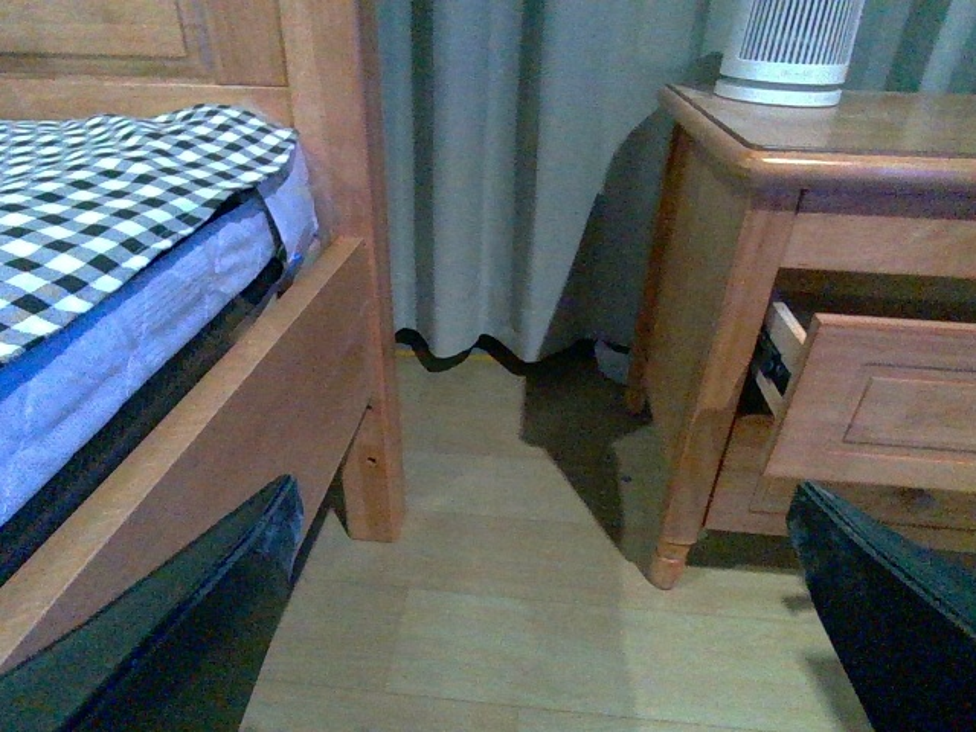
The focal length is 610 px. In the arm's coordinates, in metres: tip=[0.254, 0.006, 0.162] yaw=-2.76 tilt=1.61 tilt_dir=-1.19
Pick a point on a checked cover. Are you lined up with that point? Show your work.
Checked cover: at (124, 199)
Spot straight below the gripper: below the image
Offset right in the image ≈ -0.198 m
Offset up in the image ≈ 0.247 m
Image right, in the arm's axes = (cos(yaw), sin(yaw)) = (cos(-2.76), sin(-2.76)) = (-0.928, -0.372)
Image up, in the arm's axes = (-sin(yaw), cos(yaw)) = (0.372, -0.928)
Move = offset right * image right + offset up * image up = -0.198 * (-0.928, -0.372) + 0.247 * (0.372, -0.928) = (0.276, -0.156) m
Goal = tip + move = (0.254, 0.006) + (0.276, -0.156) = (0.530, -0.150) m
Length of the move = sqrt(0.276^2 + (-0.156)^2) = 0.317 m
Lined up (within 0.02 m)? 0.317 >= 0.02, so no
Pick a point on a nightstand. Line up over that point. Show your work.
Nightstand: at (717, 305)
Spot straight below the gripper: below the image
Offset right in the image ≈ 0.187 m
Offset up in the image ≈ 0.387 m
Image right, in the arm's axes = (cos(yaw), sin(yaw)) = (cos(-2.76), sin(-2.76)) = (-0.928, -0.372)
Image up, in the arm's axes = (-sin(yaw), cos(yaw)) = (0.372, -0.928)
Move = offset right * image right + offset up * image up = 0.187 * (-0.928, -0.372) + 0.387 * (0.372, -0.928) = (-0.030, -0.429) m
Goal = tip + move = (0.254, 0.006) + (-0.030, -0.429) = (0.224, -0.423) m
Length of the move = sqrt((-0.030)^2 + (-0.429)^2) = 0.430 m
Already lined up (within 0.02 m)? 0.430 >= 0.02, so no
